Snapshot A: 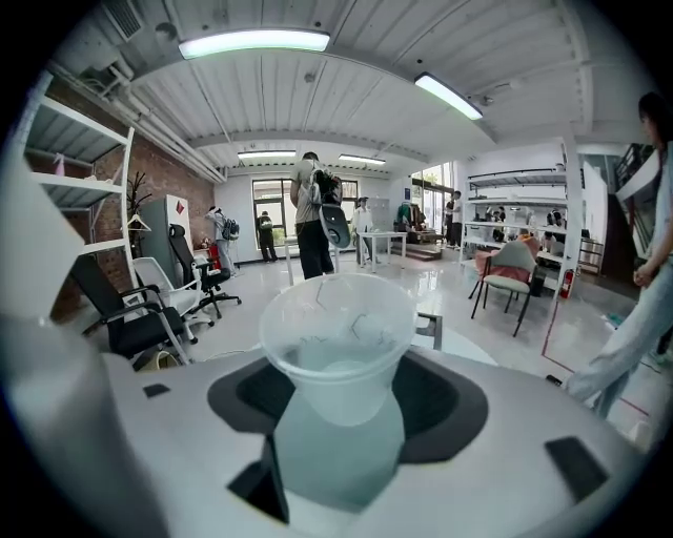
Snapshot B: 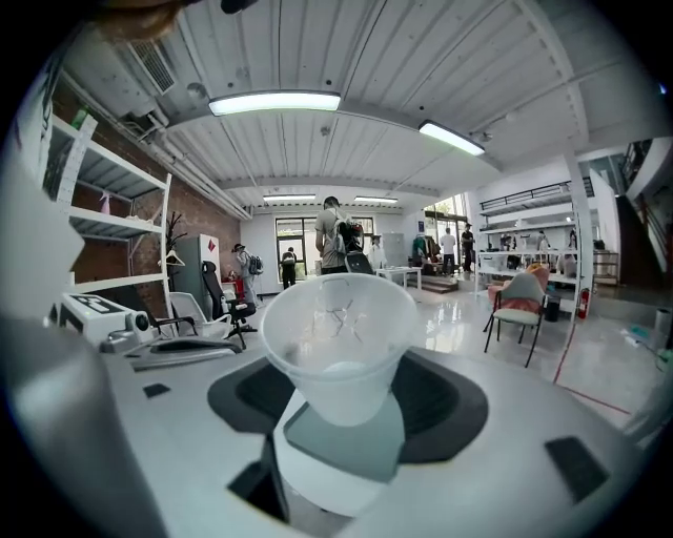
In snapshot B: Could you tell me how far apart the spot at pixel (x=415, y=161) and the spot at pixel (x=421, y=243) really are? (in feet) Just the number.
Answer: 11.3
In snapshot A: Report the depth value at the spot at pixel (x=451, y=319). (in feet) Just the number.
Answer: 4.6
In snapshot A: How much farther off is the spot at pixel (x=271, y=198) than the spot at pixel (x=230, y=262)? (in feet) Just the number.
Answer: 5.2
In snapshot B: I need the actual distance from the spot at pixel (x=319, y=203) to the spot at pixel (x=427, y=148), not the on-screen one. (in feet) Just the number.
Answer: 11.5
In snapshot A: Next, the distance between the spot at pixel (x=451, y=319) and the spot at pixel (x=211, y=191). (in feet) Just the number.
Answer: 19.5
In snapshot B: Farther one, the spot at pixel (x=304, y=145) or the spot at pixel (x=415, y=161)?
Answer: spot at pixel (x=415, y=161)
